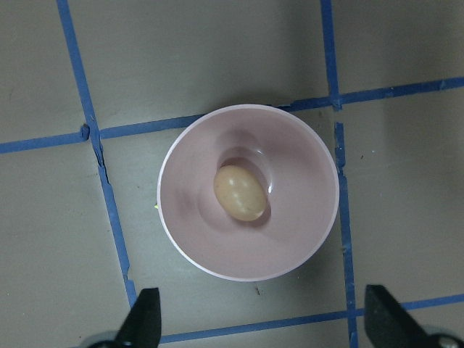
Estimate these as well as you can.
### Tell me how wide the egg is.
Approx. 1.6 inches

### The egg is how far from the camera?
Approx. 12.1 inches

